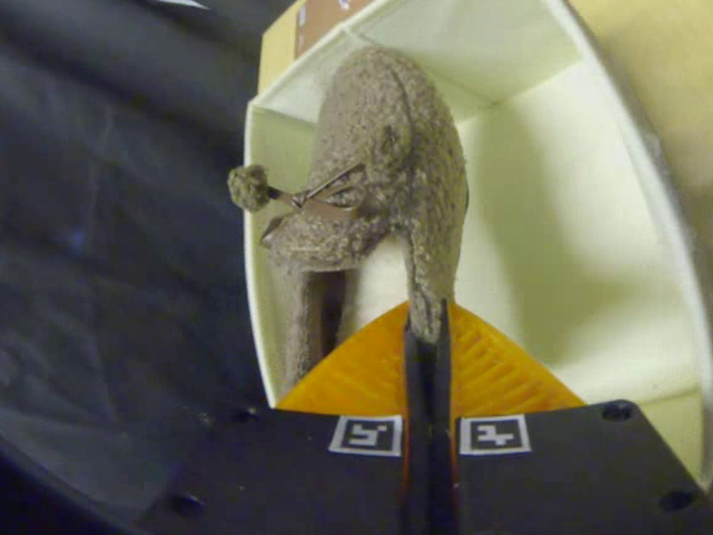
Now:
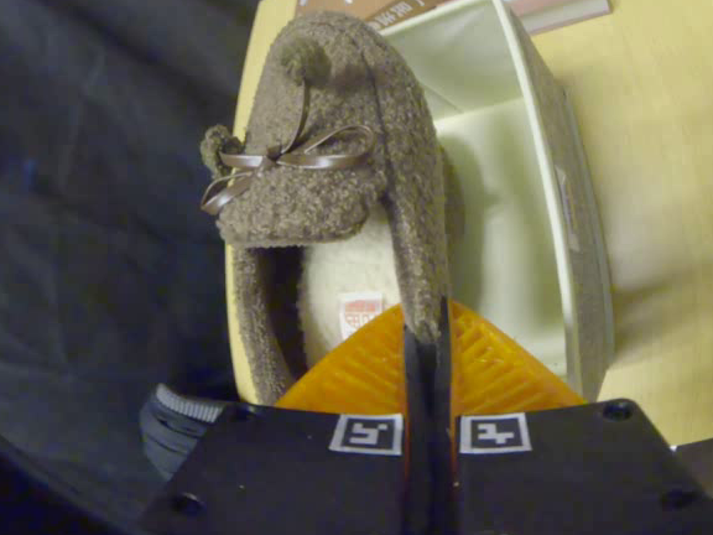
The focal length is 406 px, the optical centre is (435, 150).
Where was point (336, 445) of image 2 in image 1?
on the gripper
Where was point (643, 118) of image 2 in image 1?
[710, 67]
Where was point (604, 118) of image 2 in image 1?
[666, 76]
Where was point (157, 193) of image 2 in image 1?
[190, 245]
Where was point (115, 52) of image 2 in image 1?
[122, 105]
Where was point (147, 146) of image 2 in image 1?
[171, 197]
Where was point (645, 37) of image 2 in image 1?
out of view
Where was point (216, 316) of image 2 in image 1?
hidden
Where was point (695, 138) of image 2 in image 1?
out of view
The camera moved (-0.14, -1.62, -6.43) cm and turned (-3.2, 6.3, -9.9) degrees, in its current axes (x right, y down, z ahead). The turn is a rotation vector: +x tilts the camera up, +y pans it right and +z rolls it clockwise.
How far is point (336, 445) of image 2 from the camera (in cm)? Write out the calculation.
Match in image 1: it moves with the camera, so can't triangulate
Depth: about 5.6 cm
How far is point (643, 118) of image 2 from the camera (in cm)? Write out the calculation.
Match in image 1: (710, 67)
Lens distortion: too large to triangulate
Depth: about 31.1 cm
